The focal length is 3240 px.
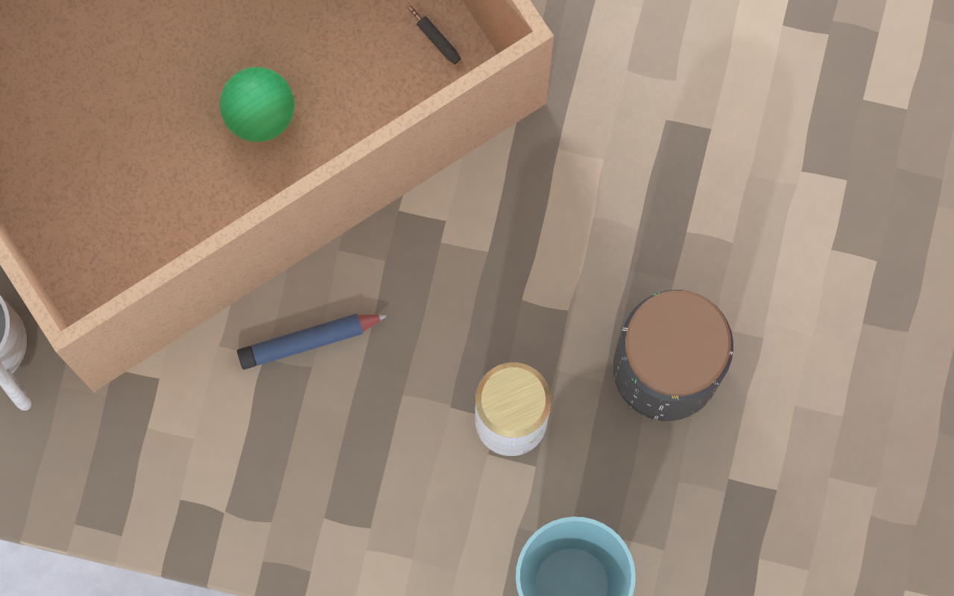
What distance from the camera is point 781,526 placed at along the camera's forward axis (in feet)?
7.816

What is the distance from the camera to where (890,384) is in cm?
239.8

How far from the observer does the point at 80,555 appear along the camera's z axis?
2.379m

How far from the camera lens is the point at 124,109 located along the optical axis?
2426mm

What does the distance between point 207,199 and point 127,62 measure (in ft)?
0.396

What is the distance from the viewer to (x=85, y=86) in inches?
95.59

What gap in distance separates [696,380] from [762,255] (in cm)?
19.3

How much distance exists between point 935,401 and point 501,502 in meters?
0.329

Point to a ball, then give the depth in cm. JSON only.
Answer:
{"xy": [256, 104], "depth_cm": 237.1}

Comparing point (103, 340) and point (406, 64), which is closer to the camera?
point (103, 340)

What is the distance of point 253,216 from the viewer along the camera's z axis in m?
2.193

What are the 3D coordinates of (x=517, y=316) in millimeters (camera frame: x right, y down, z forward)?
(30, 14, 2406)

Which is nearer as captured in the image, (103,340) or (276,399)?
(103,340)

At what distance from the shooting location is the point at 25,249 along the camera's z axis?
2.409 m

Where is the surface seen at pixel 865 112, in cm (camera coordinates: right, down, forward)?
(29.1, -13.9, 242.9)

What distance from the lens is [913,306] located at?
2.407 meters

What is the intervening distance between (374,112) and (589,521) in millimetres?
363

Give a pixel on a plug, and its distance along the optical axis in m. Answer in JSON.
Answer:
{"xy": [436, 37], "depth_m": 2.425}
